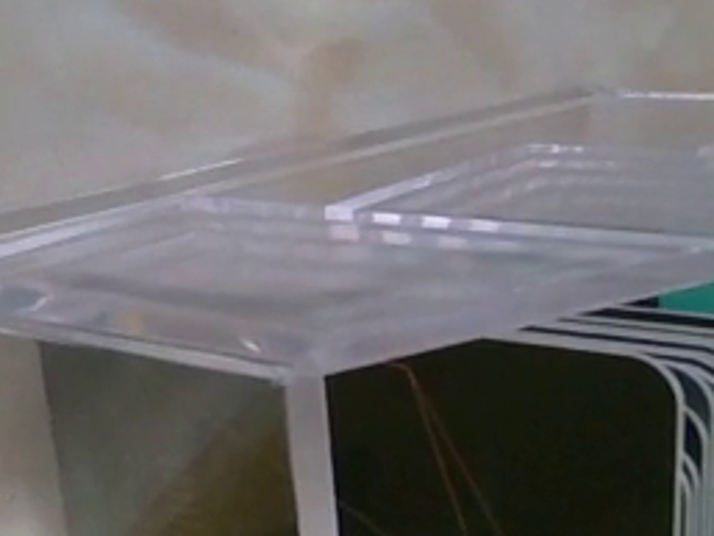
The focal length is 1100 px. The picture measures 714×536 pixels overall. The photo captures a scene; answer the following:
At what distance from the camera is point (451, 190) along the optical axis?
12.4cm

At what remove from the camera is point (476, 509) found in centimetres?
8.0

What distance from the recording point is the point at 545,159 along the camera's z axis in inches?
5.39

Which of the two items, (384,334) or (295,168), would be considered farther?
(295,168)

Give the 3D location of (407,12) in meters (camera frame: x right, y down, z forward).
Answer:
(0.005, -0.028, 0.124)

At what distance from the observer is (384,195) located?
124mm

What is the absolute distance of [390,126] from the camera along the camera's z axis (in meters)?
0.13

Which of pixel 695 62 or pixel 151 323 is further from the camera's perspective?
pixel 695 62

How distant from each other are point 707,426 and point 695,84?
93mm

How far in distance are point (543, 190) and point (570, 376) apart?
4.5cm

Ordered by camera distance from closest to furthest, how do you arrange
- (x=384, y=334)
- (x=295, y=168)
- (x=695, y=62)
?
(x=384, y=334), (x=295, y=168), (x=695, y=62)

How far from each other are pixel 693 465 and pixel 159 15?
0.210 feet

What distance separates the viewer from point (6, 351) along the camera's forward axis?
3.97 inches

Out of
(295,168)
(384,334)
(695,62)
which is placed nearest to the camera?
(384,334)

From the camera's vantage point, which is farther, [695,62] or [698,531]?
[695,62]

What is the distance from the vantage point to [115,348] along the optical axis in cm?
8.3

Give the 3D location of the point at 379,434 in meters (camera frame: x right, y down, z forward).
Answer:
(0.001, 0.012, 0.082)

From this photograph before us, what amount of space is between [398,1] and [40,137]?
0.04 metres

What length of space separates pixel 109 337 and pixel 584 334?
0.113 feet

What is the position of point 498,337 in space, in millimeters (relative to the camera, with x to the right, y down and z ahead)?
(9, 5, 76)

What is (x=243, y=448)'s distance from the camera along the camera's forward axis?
8.1 centimetres

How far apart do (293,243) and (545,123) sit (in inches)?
1.93

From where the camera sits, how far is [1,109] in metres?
0.10
